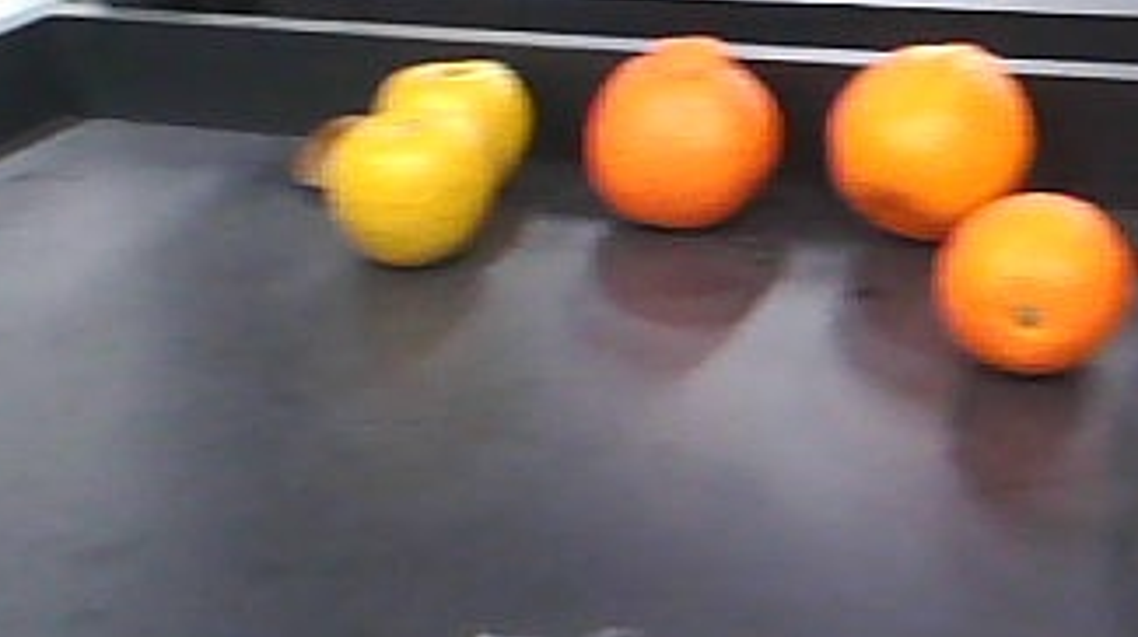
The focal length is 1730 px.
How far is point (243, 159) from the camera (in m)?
1.06
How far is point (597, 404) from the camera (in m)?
0.74
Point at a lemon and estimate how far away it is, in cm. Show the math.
Pixel: (407, 176)
Edge pixels: (329, 208), (492, 167)
Size in pixels = sqrt((492 - 329)**2 + (208 - 167)**2) = 168 px
Actual size ~ 8.5 cm
Depth = focal length * actual size / size in pixels = 1730 * 8.5 / 168 = 87.5 cm
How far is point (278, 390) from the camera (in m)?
0.77
